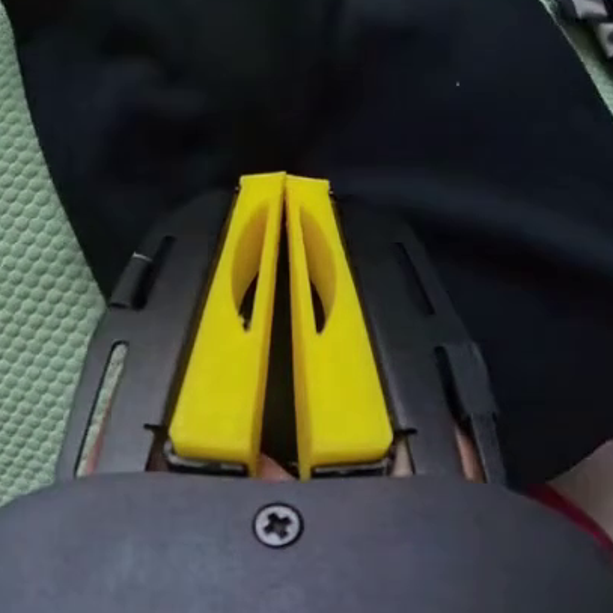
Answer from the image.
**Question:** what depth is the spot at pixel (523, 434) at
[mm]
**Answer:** It's roughly 227 millimetres from the lens.

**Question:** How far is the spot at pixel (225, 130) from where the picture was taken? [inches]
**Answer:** Approximately 7.3 inches.

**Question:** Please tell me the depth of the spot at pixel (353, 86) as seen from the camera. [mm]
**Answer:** Depth: 201 millimetres.

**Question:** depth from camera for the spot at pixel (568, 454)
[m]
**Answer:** 0.231 metres or so.

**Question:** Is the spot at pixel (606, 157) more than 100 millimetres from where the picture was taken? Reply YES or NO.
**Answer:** YES.

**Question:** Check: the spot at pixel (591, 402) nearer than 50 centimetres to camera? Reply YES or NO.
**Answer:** YES.

